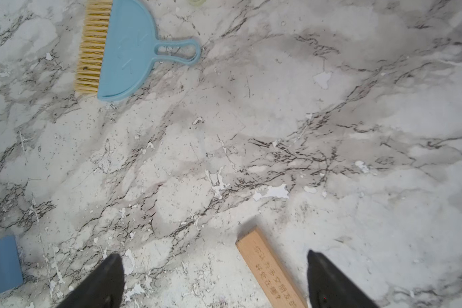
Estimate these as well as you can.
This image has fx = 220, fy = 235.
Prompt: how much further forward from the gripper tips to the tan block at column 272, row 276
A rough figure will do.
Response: 7 centimetres.

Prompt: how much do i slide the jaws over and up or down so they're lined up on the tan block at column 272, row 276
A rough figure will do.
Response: Right 6 centimetres; down 10 centimetres.

